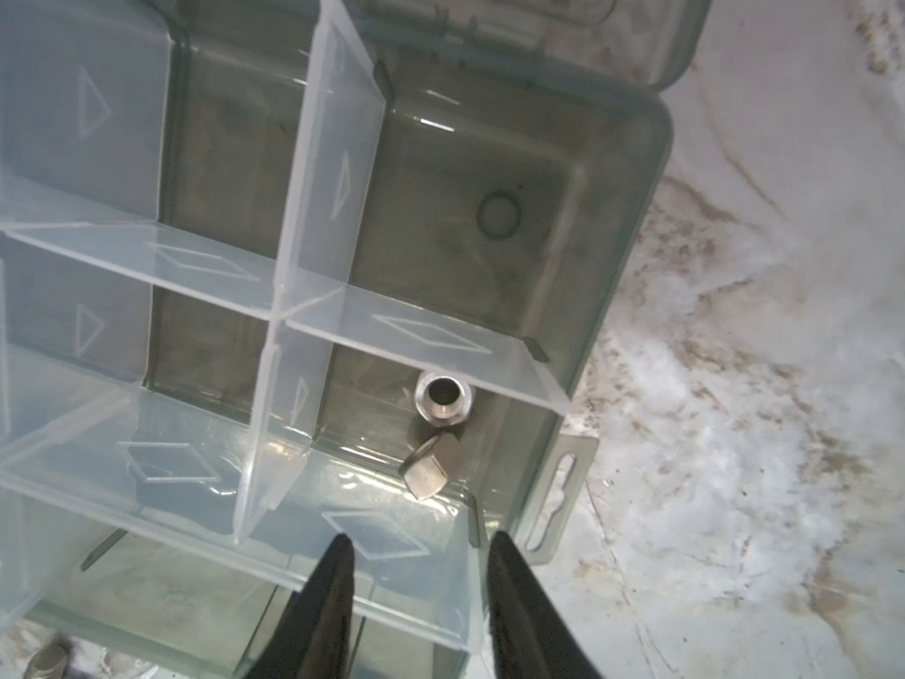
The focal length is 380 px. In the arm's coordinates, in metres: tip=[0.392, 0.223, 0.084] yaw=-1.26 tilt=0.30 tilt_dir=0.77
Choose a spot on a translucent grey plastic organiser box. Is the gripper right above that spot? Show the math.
Translucent grey plastic organiser box: pixel (31, 250)
Spot straight below the gripper: (436, 450)
Error right in the picture ≈ -0.102 m
Error up in the picture ≈ 0.069 m
Picture right, in the arm's axes = (cos(yaw), sin(yaw)) = (cos(-1.26), sin(-1.26)) = (0.306, -0.952)
Picture up, in the arm's axes = (-sin(yaw), cos(yaw)) = (0.952, 0.306)
Move = error right · picture right + error up · picture up = -0.102 · (0.306, -0.952) + 0.069 · (0.952, 0.306) = (0.034, 0.118) m
Target = tip + move = (0.392, 0.223) + (0.034, 0.118) = (0.426, 0.341) m
Length of the move = √(0.034² + 0.118²) = 0.123 m
Lined up (within 0.02 m)? 0.123 ≥ 0.02, so no
